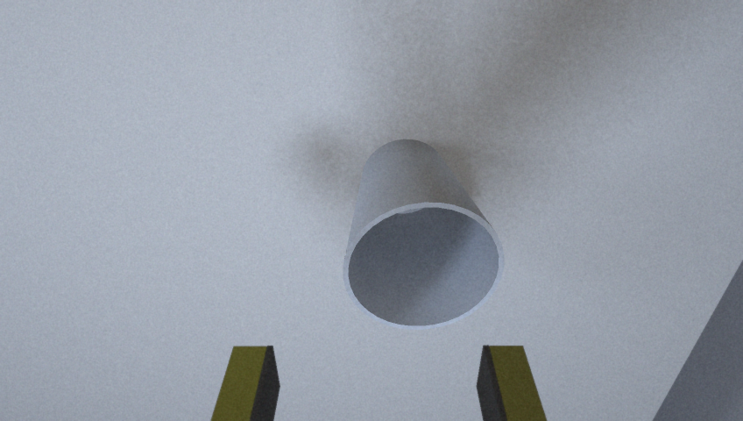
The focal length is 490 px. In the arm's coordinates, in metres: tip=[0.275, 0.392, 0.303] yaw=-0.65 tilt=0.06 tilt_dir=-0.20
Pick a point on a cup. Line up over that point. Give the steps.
Cup: at (419, 245)
Spot straight below the gripper: (360, 110)
Gap right in the image ≈ 0.038 m
Gap up in the image ≈ -0.084 m
Image right, in the arm's axes = (cos(yaw), sin(yaw)) = (cos(-0.65), sin(-0.65)) = (0.796, -0.605)
Image up, in the arm's axes = (-sin(yaw), cos(yaw)) = (0.605, 0.796)
Move = gap right × image right + gap up × image up = 0.038 × (0.796, -0.605) + (-0.084) × (0.605, 0.796) = (-0.021, -0.090) m
Goal = tip + move = (0.275, 0.392) + (-0.021, -0.090) = (0.254, 0.302) m
Length of the move = √((-0.021)² + (-0.090)²) = 0.092 m
Already lined up (within 0.02 m)? 0.092 ≥ 0.02, so no
